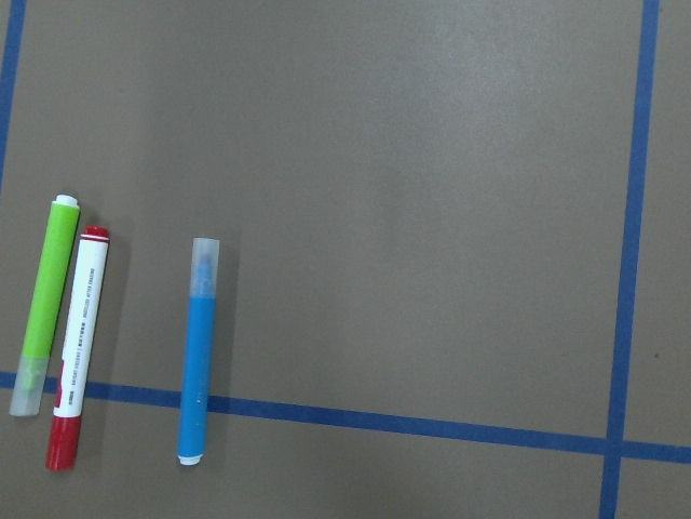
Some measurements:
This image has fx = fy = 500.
<question>how far away is the surface at (278, 436) from the camera in this shot</question>
<answer>Roughly 302 mm from the viewpoint.</answer>
<question>Check: the surface at (394, 322) nearer than 200 mm to camera? Answer yes or no.</question>
<answer>no</answer>
<question>Camera-to-surface at (311, 438) range?</question>
<answer>Roughly 302 mm from the viewpoint.</answer>
<question>So how far away from us is the surface at (556, 417) in this picture?</question>
<answer>300 mm, roughly.</answer>
<question>Measure how far the surface at (556, 417) and the surface at (311, 438) are from each other.</question>
<answer>The distance is about 148 mm.</answer>
<question>How far would I have to move to get from the surface at (278, 436) to the surface at (394, 322) in a straight line?</question>
<answer>It's about 99 mm.</answer>
<question>What's the depth of the surface at (564, 456) in this frame?</question>
<answer>I'd estimate 298 mm.</answer>
<question>What's the distance from my viewpoint to the surface at (127, 400)?</question>
<answer>Roughly 306 mm.</answer>
